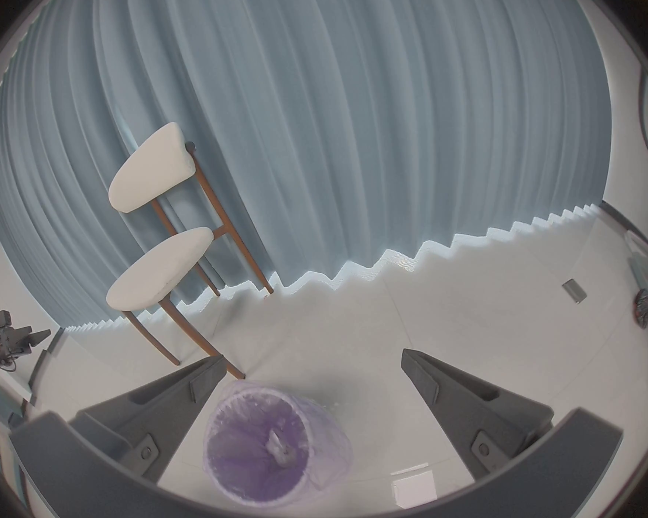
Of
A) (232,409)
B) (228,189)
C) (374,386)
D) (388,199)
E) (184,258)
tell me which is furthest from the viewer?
(388,199)

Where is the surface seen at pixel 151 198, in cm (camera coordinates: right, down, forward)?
(-67.9, -24.5, 57.2)

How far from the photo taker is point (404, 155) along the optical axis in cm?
57.6

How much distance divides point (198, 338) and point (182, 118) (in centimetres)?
70.0

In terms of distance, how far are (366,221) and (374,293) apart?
0.951 feet

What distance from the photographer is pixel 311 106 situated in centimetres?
51.0

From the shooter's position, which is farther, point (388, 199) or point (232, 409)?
point (388, 199)

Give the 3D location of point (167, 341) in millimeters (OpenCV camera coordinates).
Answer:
(-823, 431, 772)

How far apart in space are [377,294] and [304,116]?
693 millimetres

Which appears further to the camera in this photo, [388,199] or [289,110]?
[388,199]

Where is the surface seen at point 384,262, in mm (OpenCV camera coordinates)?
(288, 16, 885)

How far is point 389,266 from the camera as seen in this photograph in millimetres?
855

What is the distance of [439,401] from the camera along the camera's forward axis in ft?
0.202

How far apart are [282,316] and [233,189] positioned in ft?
1.789

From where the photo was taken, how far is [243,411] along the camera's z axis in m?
0.310

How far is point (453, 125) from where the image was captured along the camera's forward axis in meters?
0.514

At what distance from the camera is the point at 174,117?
0.433m

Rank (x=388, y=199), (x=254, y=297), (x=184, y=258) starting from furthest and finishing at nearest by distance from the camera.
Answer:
1. (x=254, y=297)
2. (x=388, y=199)
3. (x=184, y=258)

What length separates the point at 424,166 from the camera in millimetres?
620

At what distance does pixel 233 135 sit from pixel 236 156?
0.228ft

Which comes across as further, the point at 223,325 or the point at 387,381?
the point at 223,325

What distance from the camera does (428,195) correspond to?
2.324 ft

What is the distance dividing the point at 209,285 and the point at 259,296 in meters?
0.298
